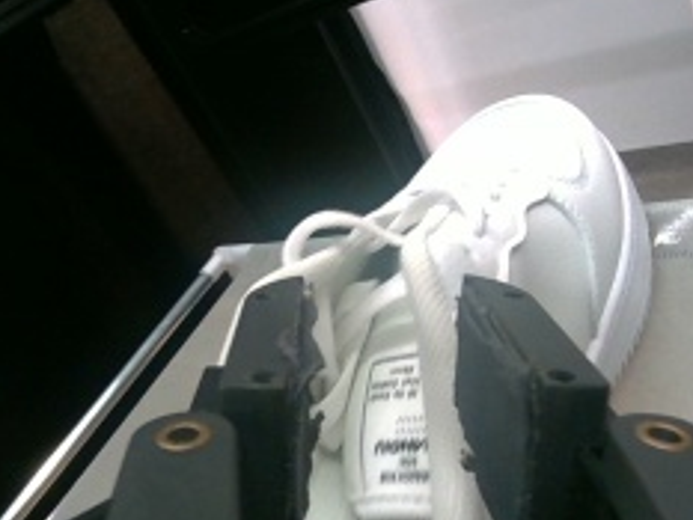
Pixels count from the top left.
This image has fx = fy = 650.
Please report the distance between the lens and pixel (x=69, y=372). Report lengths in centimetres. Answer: 118.5 cm
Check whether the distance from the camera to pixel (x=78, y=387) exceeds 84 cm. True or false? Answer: true
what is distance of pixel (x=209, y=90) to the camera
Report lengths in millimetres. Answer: 1360 mm
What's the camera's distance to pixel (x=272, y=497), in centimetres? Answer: 7.7 cm
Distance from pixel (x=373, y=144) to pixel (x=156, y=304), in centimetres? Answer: 55.9 cm
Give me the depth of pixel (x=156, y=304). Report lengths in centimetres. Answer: 134.6 cm
